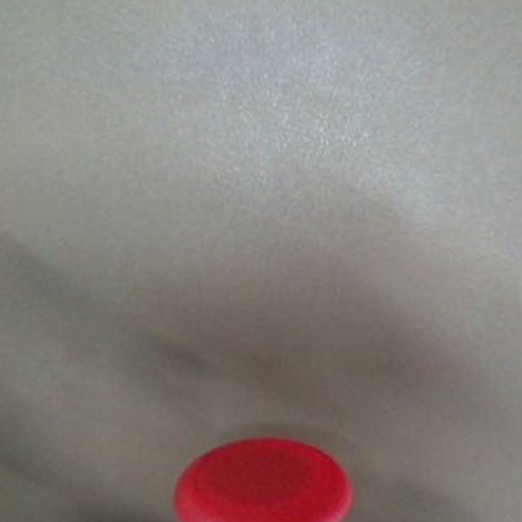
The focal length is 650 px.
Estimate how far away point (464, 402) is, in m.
0.187
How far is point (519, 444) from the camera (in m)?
0.190
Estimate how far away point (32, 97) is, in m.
0.170
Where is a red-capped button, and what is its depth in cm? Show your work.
Position in the image: (260, 497)
Opposite edges: (174, 499), (350, 499)
Size in pixels = 350 − 174 = 176 px
Physical size ≈ 3.9 cm
Distance = focal length × physical size / size in pixels = 650 × 3.9 / 176 = 14.4 cm
